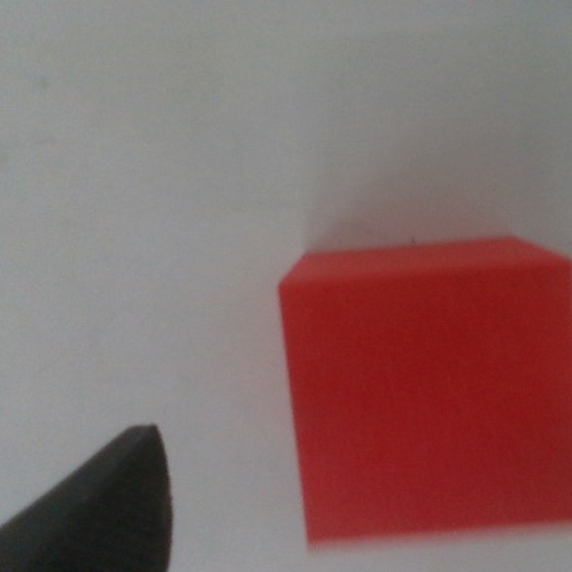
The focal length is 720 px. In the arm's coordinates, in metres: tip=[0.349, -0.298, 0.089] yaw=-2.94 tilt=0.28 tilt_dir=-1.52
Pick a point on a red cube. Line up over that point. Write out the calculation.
Red cube: pixel (428, 326)
Going straight down, the gripper lands at: (398, 441)
Gap right in the image ≈ 0.006 m
Gap up in the image ≈ 0.021 m
Image right, in the arm's axes = (cos(yaw), sin(yaw)) = (cos(-2.94), sin(-2.94)) = (-0.980, -0.200)
Image up, in the arm's axes = (-sin(yaw), cos(yaw)) = (0.200, -0.980)
Move = gap right * image right + gap up * image up = 0.006 * (-0.980, -0.200) + 0.021 * (0.200, -0.980) = (-0.002, -0.022) m
Target = tip + move = (0.349, -0.298) + (-0.002, -0.022) = (0.347, -0.320) m
Distance to move = sqrt((-0.002)^2 + (-0.022)^2) = 0.022 m
Lined up before moving (within 0.02 m)? 0.022 >= 0.02, so no
